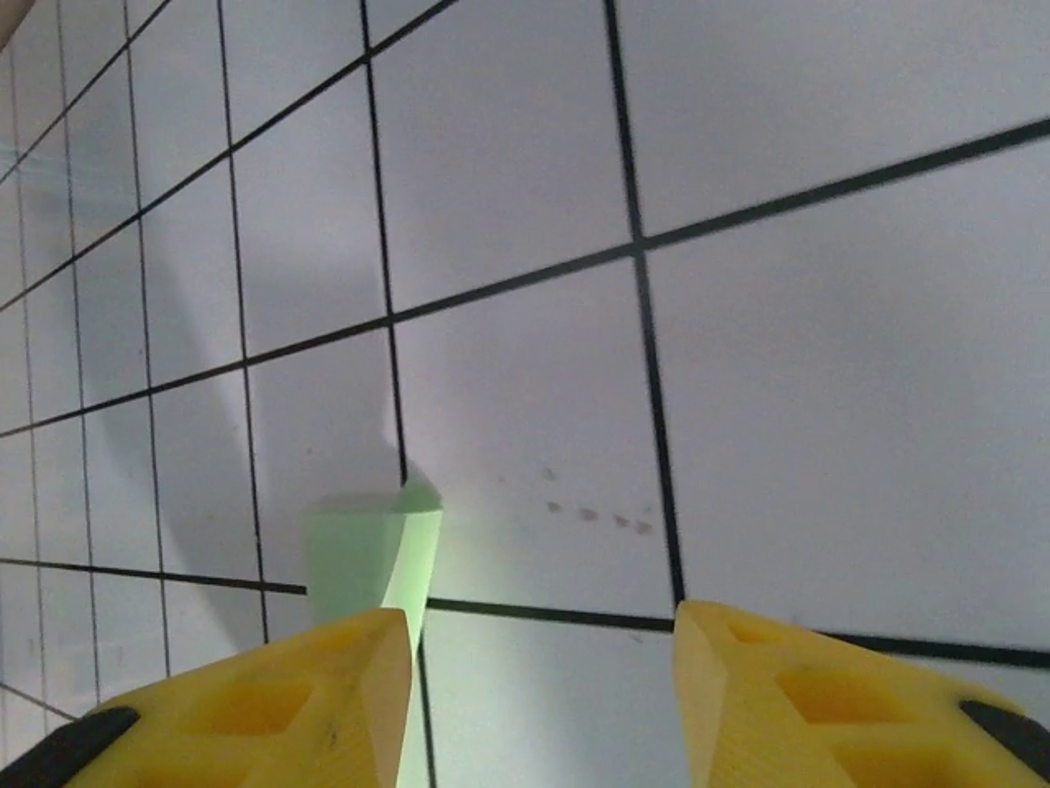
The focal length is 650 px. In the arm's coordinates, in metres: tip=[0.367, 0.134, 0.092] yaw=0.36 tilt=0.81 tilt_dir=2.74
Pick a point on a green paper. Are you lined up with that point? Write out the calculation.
Green paper: pixel (369, 542)
Spot straight below the gripper: (740, 555)
Offset right in the picture ≈ -0.139 m
Offset up in the picture ≈ -0.009 m
Picture right, in the arm's axes = (cos(yaw), sin(yaw)) = (cos(0.36), sin(0.36)) = (0.936, 0.352)
Picture up, in the arm's axes = (-sin(yaw), cos(yaw)) = (-0.352, 0.936)
Move = offset right × picture right + offset up × picture up = -0.139 × (0.936, 0.352) + (-0.009) × (-0.352, 0.936) = (-0.127, -0.057) m
Target = tip + move = (0.367, 0.134) + (-0.127, -0.057) = (0.240, 0.077) m
Length of the move = √((-0.127)² + (-0.057)²) = 0.139 m
Lined up (within 0.02 m)? 0.139 ≥ 0.02, so no
